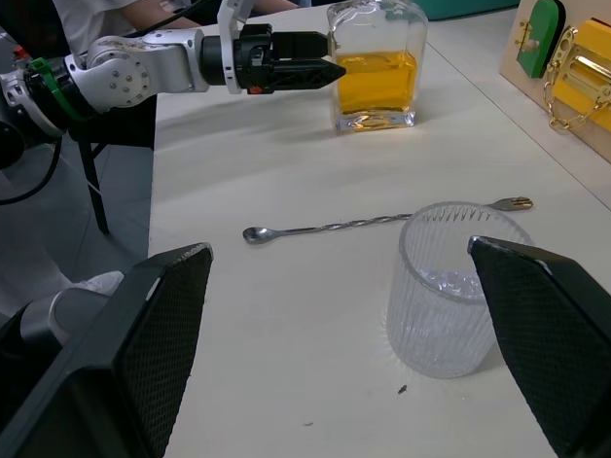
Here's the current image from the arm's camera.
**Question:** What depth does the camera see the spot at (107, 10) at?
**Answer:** 28.5 in

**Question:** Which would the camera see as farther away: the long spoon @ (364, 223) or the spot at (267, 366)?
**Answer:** the long spoon @ (364, 223)

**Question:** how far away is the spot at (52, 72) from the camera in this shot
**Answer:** 13.8 in

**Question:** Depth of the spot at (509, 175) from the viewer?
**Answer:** 14.3 in

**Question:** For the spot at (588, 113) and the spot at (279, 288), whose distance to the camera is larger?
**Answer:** the spot at (588, 113)

